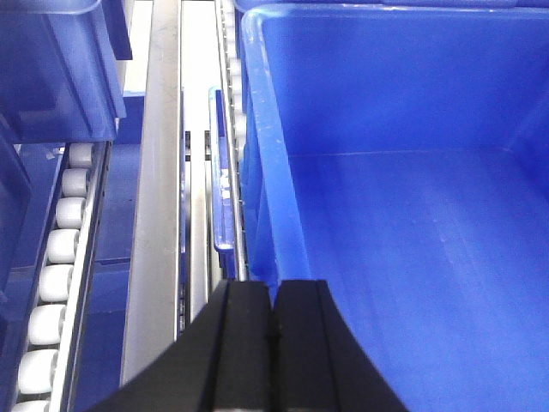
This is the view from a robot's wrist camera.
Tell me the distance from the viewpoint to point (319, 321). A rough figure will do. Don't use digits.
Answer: nine centimetres
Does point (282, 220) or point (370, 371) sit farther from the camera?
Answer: point (282, 220)
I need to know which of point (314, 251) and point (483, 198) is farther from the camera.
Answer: point (483, 198)
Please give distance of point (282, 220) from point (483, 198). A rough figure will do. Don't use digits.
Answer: thirty-two centimetres
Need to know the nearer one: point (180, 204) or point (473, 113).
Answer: point (180, 204)
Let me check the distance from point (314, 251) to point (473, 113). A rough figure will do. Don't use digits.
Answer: twenty-two centimetres
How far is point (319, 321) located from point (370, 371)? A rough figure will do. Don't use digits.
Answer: two centimetres
